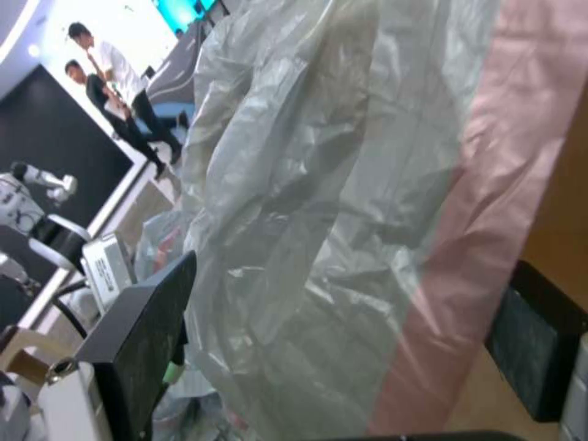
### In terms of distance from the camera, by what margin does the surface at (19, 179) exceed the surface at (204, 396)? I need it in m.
~1.2m

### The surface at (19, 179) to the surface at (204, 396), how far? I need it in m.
~2.0m

